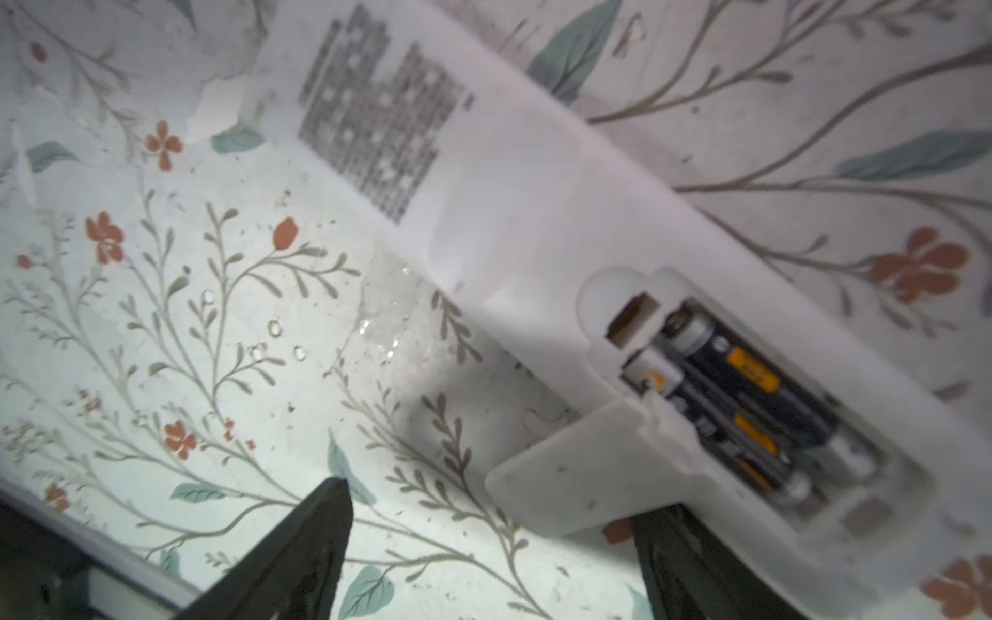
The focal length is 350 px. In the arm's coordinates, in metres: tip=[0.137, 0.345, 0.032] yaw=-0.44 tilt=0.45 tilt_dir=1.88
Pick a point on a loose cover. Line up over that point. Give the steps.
Loose cover: at (585, 478)
Where the gripper would land: (493, 492)
Error right in the picture ≈ 0.025 m
Error up in the picture ≈ 0.015 m
Picture right, in the arm's axes = (cos(yaw), sin(yaw)) = (cos(-0.44), sin(-0.44)) = (0.905, -0.426)
Picture up, in the arm's axes = (-sin(yaw), cos(yaw)) = (0.426, 0.905)
Move = error right × picture right + error up × picture up = 0.025 × (0.905, -0.426) + 0.015 × (0.426, 0.905) = (0.029, 0.003) m
Target = tip + move = (0.137, 0.345) + (0.029, 0.003) = (0.166, 0.348) m
Length of the move = √(0.029² + 0.003²) = 0.029 m
Lined up already (within 0.02 m)? 0.029 ≥ 0.02, so no
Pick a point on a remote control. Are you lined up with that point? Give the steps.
Remote control: at (483, 204)
Where the gripper would land: (493, 492)
Error right in the picture ≈ 0.002 m
Error up in the picture ≈ 0.073 m
Picture right, in the arm's axes = (cos(yaw), sin(yaw)) = (cos(-0.44), sin(-0.44)) = (0.905, -0.426)
Picture up, in the arm's axes = (-sin(yaw), cos(yaw)) = (0.426, 0.905)
Move = error right × picture right + error up × picture up = 0.002 × (0.905, -0.426) + 0.073 × (0.426, 0.905) = (0.033, 0.065) m
Target = tip + move = (0.137, 0.345) + (0.033, 0.065) = (0.170, 0.410) m
Length of the move = √(0.033² + 0.065²) = 0.073 m
Lined up (within 0.02 m)? 0.073 ≥ 0.02, so no
